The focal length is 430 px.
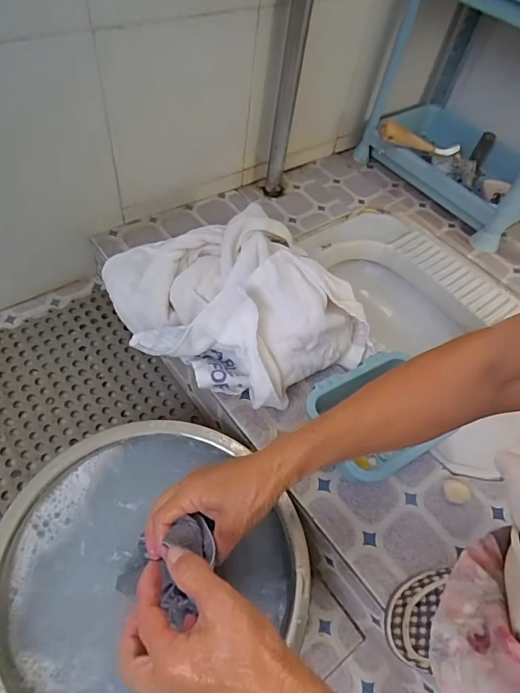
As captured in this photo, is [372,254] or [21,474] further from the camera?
[372,254]

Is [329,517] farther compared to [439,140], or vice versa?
[439,140]

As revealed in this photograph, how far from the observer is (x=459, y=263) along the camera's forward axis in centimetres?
81.7

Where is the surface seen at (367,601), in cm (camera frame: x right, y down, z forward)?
(11.8, 27.9, 47.2)

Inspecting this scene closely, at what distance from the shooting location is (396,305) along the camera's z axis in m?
0.820

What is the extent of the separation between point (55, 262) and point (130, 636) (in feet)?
2.001

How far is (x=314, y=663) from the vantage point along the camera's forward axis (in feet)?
1.638

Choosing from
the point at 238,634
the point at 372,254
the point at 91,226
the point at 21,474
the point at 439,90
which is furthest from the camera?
the point at 439,90

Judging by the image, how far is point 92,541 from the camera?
47.0 cm

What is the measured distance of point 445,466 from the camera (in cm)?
55.6

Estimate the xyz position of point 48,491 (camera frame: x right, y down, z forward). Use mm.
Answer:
(-242, 165, 486)

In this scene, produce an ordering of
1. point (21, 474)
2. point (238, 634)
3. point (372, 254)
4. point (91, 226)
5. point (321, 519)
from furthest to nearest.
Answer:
point (372, 254) > point (91, 226) > point (21, 474) > point (321, 519) > point (238, 634)

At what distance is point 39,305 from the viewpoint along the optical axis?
2.432 feet

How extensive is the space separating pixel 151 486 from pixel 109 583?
0.347ft

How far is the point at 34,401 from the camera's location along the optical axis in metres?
0.638

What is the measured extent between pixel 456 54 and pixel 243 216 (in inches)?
28.31

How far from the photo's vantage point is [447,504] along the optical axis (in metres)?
0.524

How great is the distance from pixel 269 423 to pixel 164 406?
191 mm

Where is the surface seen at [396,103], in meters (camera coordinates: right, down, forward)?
(0.314, -0.561, 1.008)

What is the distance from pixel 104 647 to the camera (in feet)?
1.381

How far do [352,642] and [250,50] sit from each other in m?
0.837

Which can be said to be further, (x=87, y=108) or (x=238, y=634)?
(x=87, y=108)

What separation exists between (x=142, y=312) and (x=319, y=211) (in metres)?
0.440
